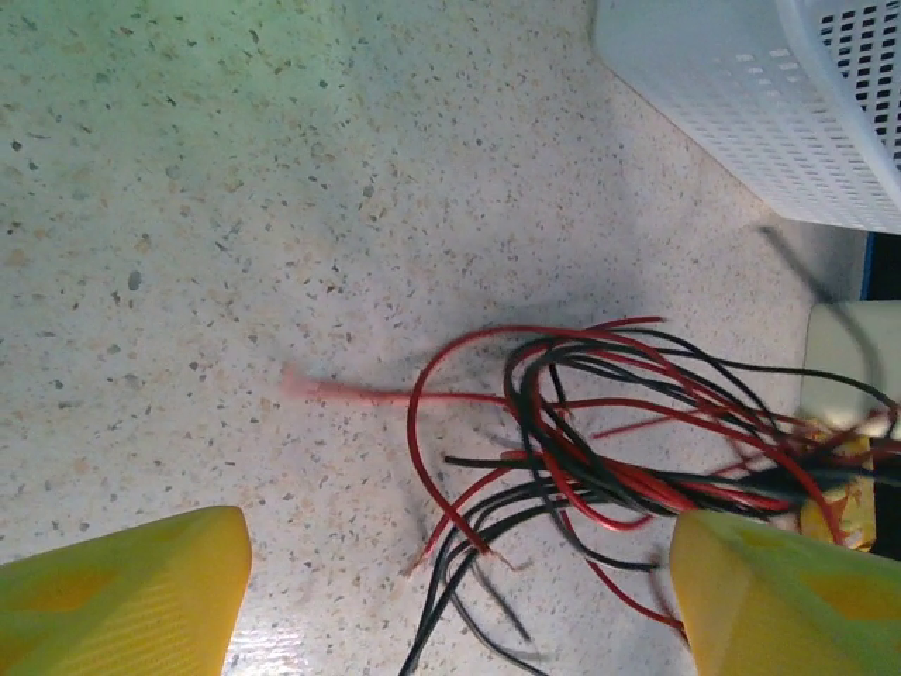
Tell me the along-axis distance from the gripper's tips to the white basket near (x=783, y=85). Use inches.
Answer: 7.4 inches
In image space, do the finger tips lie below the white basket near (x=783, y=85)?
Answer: yes
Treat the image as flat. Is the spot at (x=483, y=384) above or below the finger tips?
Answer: above
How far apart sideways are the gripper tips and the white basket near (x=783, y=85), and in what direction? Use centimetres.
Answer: right: 13.6 centimetres
